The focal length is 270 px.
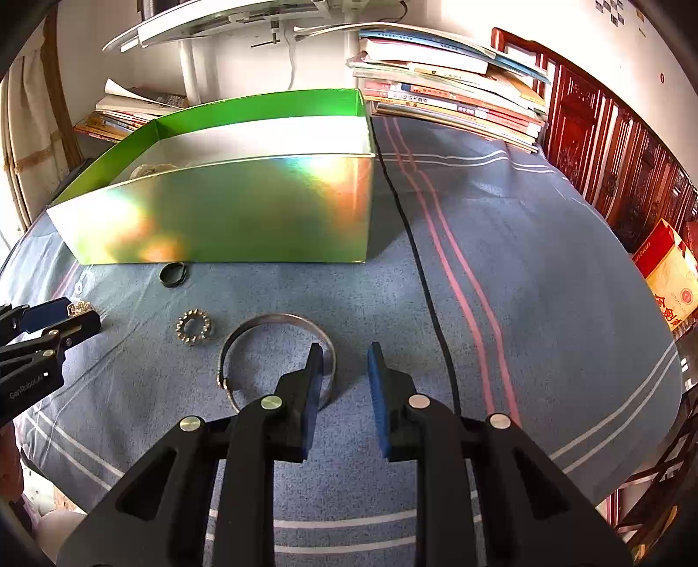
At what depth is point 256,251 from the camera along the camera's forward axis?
161 millimetres

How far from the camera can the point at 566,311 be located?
0.476 feet

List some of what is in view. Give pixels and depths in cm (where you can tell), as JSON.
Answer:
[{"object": "crystal ring", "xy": [193, 327]}, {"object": "carved wooden headboard", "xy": [611, 157]}, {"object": "box", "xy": [240, 214], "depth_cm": 13.8}, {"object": "bangle", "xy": [271, 319]}, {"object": "black cable", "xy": [418, 262]}]

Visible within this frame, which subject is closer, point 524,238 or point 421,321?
point 421,321

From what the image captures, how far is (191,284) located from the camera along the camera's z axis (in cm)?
16.0

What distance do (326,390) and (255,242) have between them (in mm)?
94

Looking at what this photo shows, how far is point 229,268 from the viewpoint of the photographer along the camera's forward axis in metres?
0.169

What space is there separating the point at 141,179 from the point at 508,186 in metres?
0.329

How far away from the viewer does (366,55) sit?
1.058 ft

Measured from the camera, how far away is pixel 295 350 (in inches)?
5.25

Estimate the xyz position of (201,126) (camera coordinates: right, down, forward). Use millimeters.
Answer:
(-180, -198, 260)

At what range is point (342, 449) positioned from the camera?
0.331ft

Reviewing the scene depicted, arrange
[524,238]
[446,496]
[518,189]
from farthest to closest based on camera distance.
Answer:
[518,189]
[524,238]
[446,496]

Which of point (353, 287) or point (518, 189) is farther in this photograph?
point (518, 189)

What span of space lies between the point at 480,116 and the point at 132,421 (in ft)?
1.722

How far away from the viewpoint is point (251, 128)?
271 millimetres

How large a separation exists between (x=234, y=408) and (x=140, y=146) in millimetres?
330

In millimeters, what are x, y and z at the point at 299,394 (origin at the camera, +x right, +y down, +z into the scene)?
(-15, 37, 83)
